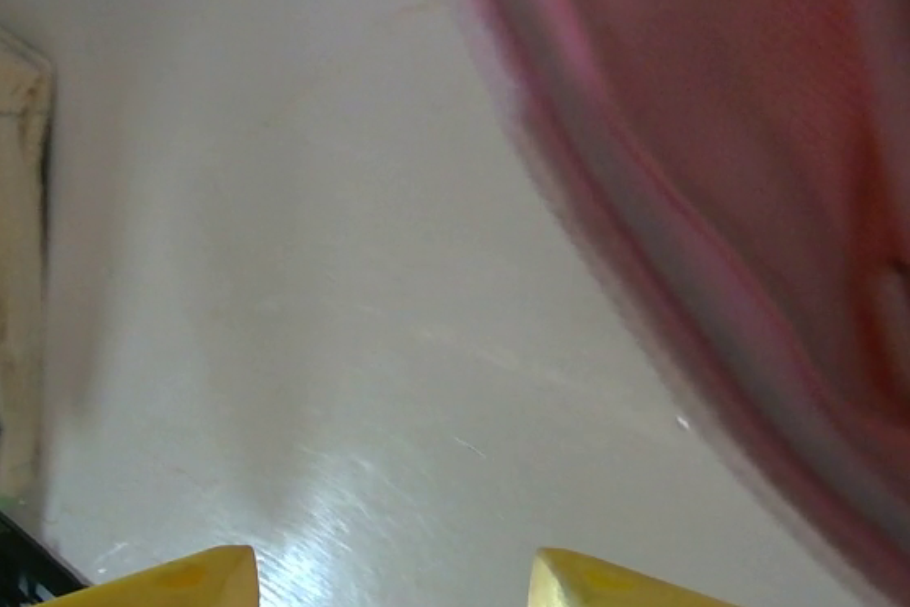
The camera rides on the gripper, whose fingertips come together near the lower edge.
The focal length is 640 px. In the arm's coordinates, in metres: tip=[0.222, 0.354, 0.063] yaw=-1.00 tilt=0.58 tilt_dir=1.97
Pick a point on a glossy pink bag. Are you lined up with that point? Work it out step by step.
Glossy pink bag: pixel (711, 105)
Where the gripper would land: (525, 437)
Offset right in the image ≈ 0.025 m
Offset up in the image ≈ 0.065 m
Image right, in the arm's axes = (cos(yaw), sin(yaw)) = (cos(-1.00), sin(-1.00)) = (0.540, -0.841)
Image up, in the arm's axes = (-sin(yaw), cos(yaw)) = (0.841, 0.540)
Move = offset right × image right + offset up × image up = 0.025 × (0.540, -0.841) + 0.065 × (0.841, 0.540) = (0.068, 0.014) m
Goal = tip + move = (0.222, 0.354) + (0.068, 0.014) = (0.290, 0.368) m
Length of the move = √(0.068² + 0.014²) = 0.069 m
Lined up (within 0.02 m)? 0.069 ≥ 0.02, so no
